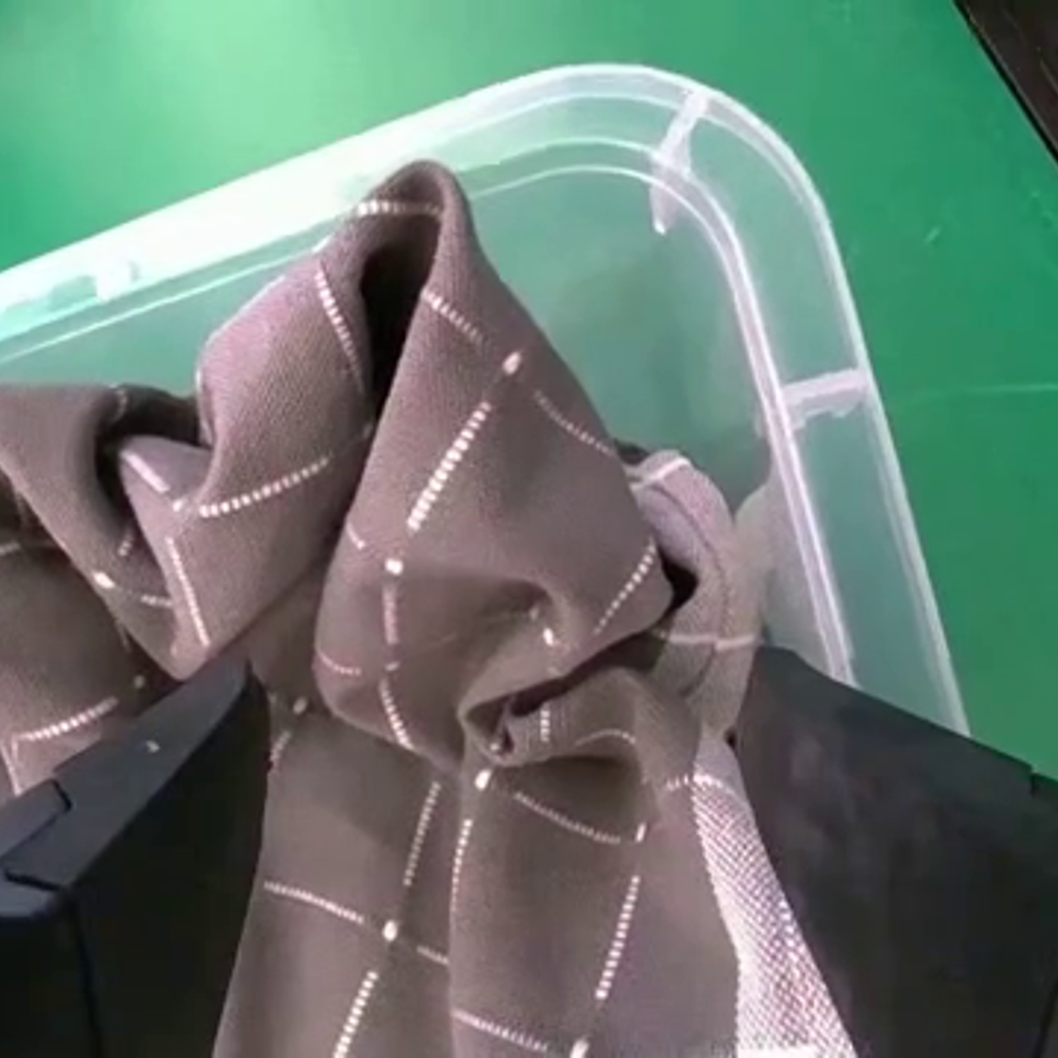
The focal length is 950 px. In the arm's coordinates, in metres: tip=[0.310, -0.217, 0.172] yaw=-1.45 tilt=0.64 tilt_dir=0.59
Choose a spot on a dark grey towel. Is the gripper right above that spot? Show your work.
Dark grey towel: at (407, 530)
Going straight down, the gripper lands at: (567, 715)
Offset right in the image ~ -0.015 m
Offset up in the image ~ 0.024 m
Image right, in the arm's axes = (cos(yaw), sin(yaw)) = (cos(-1.45), sin(-1.45)) = (0.121, -0.993)
Image up, in the arm's axes = (-sin(yaw), cos(yaw)) = (0.993, 0.121)
Move = offset right * image right + offset up * image up = -0.015 * (0.121, -0.993) + 0.024 * (0.993, 0.121) = (0.022, 0.018) m
New position = tip + move = (0.310, -0.217) + (0.022, 0.018) = (0.332, -0.199) m
Distance to move = sqrt(0.022**2 + 0.018**2) = 0.028 m
Lined up (within 0.02 m)? 0.028 >= 0.02, so no
